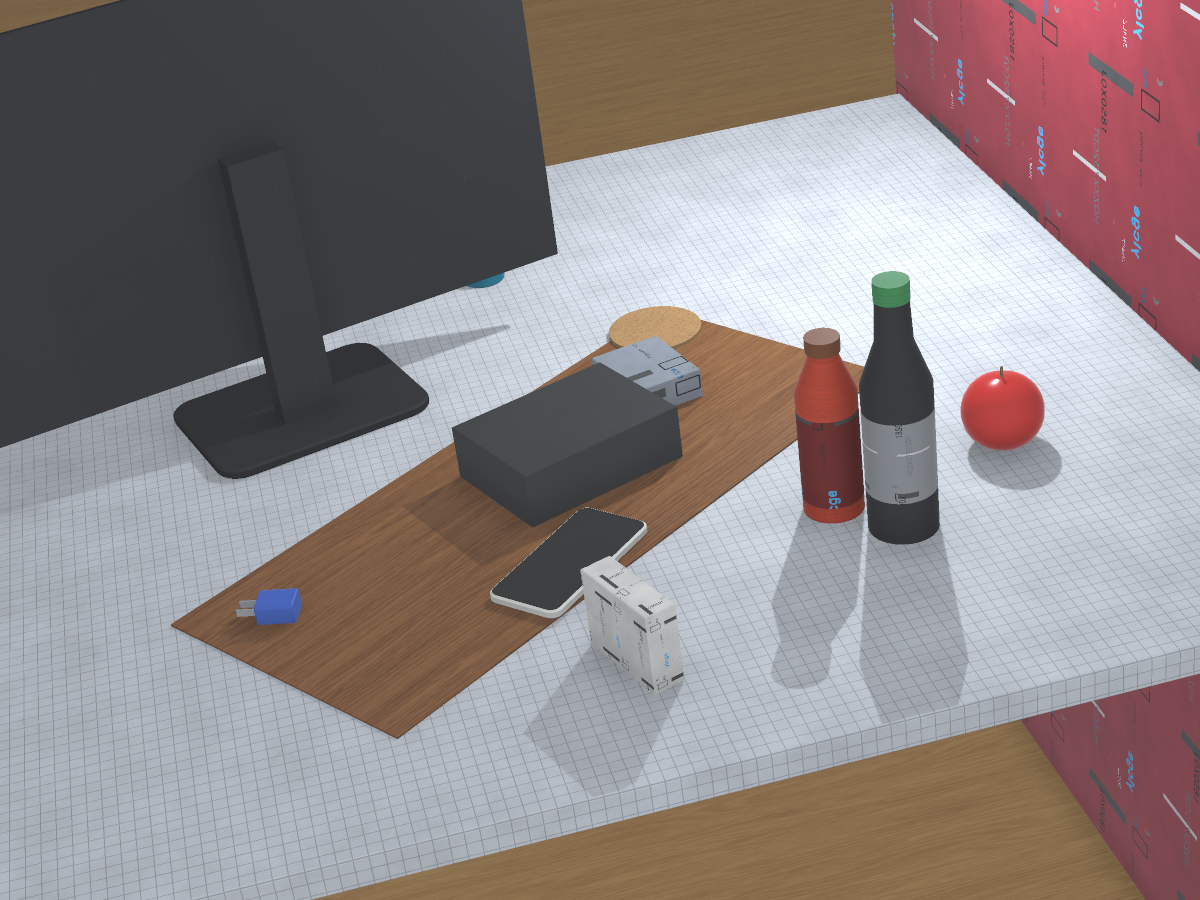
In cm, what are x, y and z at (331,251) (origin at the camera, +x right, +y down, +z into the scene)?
(-25.6, -19.0, 202.5)

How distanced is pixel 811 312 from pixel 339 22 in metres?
0.554

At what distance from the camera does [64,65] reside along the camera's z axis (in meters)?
1.826

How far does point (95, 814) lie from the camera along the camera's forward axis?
5.196 feet

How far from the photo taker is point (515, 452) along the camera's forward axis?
1.859 meters

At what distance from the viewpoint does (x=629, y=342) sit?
83.30 inches

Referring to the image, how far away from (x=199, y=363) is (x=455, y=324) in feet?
1.018

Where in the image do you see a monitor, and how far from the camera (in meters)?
[253,206], 1.937 meters

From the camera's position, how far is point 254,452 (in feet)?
6.582

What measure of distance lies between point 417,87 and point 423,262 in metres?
0.177

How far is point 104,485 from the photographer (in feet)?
6.583

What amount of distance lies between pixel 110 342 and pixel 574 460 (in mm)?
453

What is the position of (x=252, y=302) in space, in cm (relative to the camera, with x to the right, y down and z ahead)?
(-32.7, -13.9, 199.6)

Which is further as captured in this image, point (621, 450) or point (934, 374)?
point (934, 374)

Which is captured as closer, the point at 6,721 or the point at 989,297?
the point at 6,721

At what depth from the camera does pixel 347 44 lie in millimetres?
1948

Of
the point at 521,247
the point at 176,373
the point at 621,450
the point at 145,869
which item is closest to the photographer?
the point at 145,869

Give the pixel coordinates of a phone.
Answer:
[562, 560]

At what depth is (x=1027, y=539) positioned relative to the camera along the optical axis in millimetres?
1748
